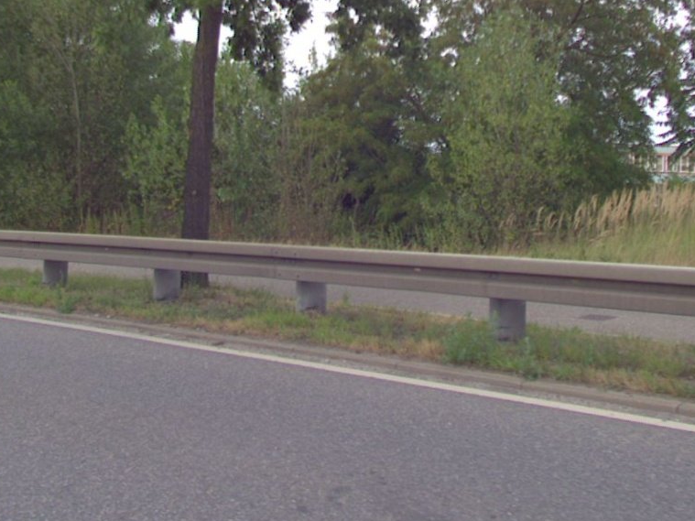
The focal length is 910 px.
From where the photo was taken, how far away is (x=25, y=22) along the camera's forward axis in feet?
68.2

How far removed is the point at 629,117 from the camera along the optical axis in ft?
77.9

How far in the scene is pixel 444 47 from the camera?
2679 cm

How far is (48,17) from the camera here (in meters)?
19.5

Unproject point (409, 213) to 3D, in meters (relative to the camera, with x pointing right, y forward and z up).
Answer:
(1.33, 19.52, 0.97)

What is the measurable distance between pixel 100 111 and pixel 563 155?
10806mm

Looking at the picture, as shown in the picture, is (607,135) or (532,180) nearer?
(532,180)

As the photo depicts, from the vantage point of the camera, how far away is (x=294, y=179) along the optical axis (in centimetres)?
1788

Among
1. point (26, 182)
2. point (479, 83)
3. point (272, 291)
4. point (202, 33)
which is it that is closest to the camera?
point (272, 291)

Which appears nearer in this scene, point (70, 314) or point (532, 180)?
point (70, 314)

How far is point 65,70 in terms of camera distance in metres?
21.3

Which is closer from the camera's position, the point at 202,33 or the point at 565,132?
the point at 202,33

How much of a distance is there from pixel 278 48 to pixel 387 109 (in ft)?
33.4

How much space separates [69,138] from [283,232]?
620cm

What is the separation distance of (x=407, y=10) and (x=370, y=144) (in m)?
10.9

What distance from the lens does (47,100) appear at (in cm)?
2039

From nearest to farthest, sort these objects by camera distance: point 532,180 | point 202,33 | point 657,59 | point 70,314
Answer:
1. point 202,33
2. point 70,314
3. point 532,180
4. point 657,59

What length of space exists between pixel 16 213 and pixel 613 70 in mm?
14634

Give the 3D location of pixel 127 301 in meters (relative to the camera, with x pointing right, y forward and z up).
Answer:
(-2.78, 11.61, -0.49)

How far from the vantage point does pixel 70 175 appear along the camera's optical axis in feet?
75.6

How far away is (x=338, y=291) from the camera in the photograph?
7712mm

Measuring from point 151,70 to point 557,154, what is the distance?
969cm

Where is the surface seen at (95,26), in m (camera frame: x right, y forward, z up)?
(-5.76, 20.42, 5.19)
